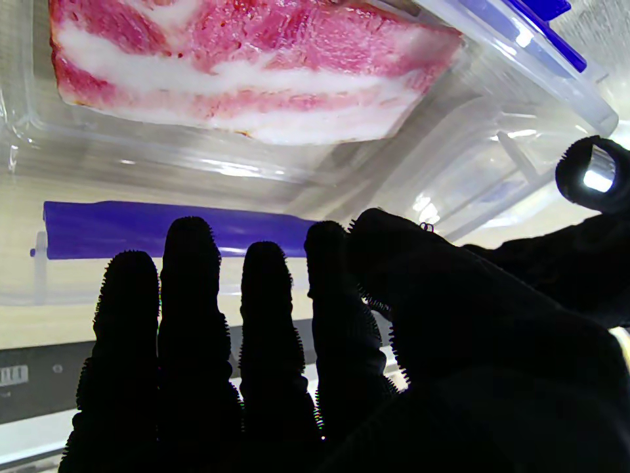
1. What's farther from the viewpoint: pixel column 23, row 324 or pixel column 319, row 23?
pixel column 23, row 324
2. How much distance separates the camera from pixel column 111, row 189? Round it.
7 inches
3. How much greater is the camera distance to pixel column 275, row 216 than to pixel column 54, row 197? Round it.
2 inches
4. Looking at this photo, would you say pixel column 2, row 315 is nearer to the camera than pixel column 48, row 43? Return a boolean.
false
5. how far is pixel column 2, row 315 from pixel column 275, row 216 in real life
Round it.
9 inches
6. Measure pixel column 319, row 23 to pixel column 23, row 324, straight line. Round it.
13 inches
